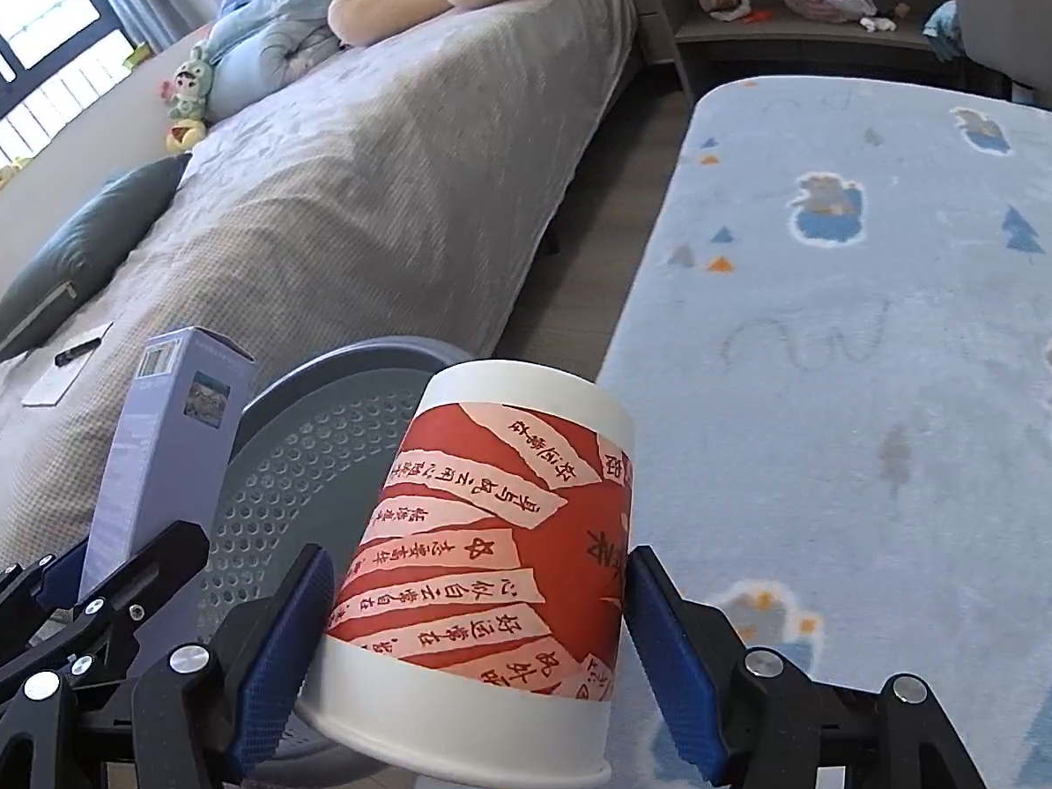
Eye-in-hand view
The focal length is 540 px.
Query: Is the width of the paper cup above 7 cm?
Result: no
Query: How much distance separates the camera from the paper cup? Tell me briefly.
Result: Somewhere near 8.1 cm.
